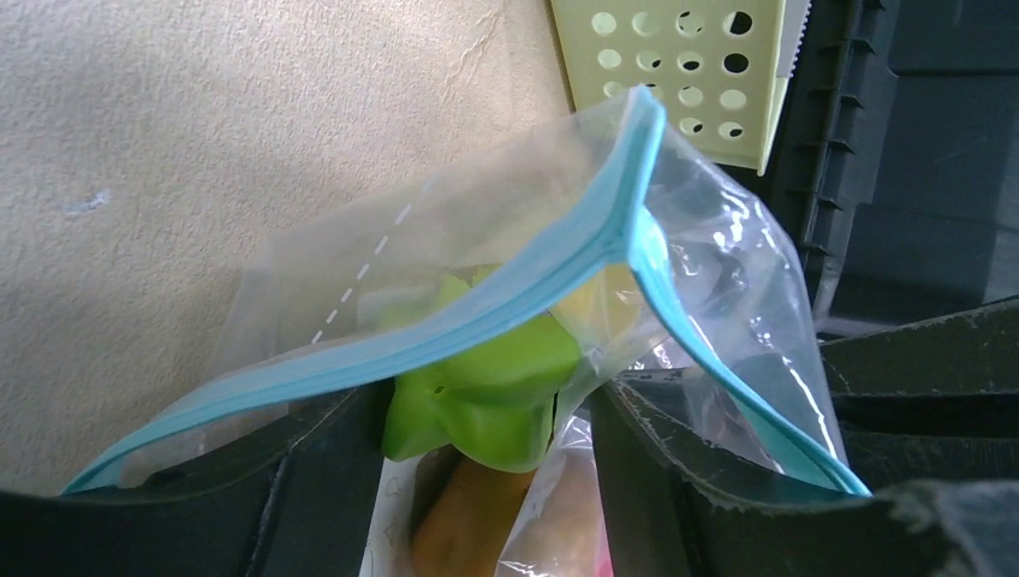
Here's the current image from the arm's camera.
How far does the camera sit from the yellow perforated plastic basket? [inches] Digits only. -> 7.2
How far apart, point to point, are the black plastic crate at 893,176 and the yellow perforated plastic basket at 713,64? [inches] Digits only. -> 5.8
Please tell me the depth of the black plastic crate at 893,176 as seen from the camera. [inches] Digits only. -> 10.3
